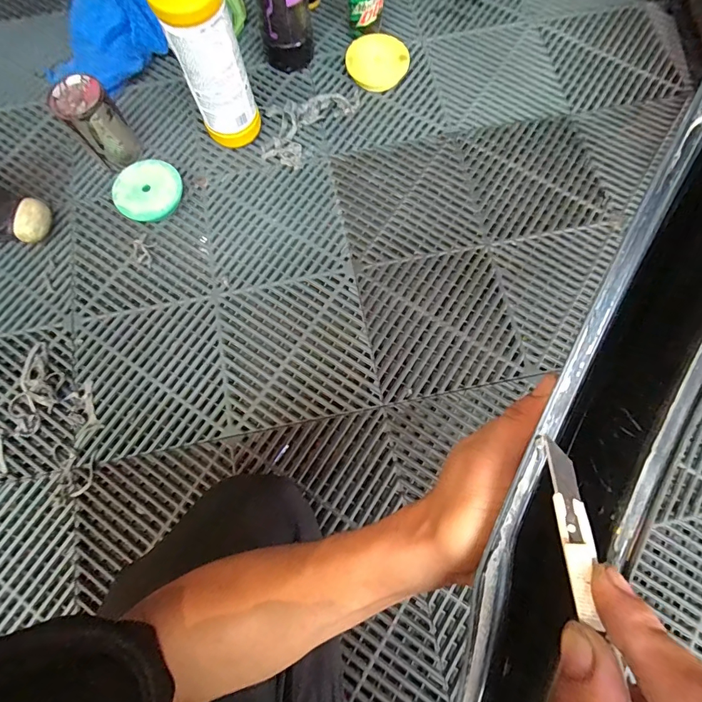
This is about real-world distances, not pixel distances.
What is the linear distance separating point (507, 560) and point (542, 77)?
2.490 ft

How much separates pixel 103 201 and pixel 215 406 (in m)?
0.373

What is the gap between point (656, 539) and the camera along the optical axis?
46.4 centimetres

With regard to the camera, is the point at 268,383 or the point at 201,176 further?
the point at 201,176

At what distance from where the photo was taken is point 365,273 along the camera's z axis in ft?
1.824

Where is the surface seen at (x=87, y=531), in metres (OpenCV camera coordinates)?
(-0.323, 0.221, 0.481)

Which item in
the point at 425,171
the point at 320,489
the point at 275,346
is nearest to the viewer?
the point at 320,489

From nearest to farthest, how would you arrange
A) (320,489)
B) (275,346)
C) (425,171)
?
(320,489) < (275,346) < (425,171)

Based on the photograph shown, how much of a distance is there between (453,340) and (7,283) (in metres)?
0.641

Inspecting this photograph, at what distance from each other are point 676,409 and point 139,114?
0.781 metres

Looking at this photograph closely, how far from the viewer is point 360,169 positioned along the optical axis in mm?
604

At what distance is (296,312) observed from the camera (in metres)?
0.548

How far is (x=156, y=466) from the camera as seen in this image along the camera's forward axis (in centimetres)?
49.8

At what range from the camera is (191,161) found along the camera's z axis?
0.609m

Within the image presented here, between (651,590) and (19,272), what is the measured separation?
92.0cm

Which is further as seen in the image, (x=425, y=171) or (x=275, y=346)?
(x=425, y=171)

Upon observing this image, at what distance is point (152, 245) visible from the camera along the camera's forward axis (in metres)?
0.576

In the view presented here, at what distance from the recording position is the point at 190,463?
1.619ft

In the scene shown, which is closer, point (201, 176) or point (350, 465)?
point (350, 465)

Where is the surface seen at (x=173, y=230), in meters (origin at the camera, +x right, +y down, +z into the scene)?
(-0.264, -0.179, 0.585)

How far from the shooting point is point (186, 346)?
20.97 inches

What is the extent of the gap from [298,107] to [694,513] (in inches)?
30.52

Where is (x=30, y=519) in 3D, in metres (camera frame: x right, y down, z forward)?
(-0.391, 0.206, 0.479)
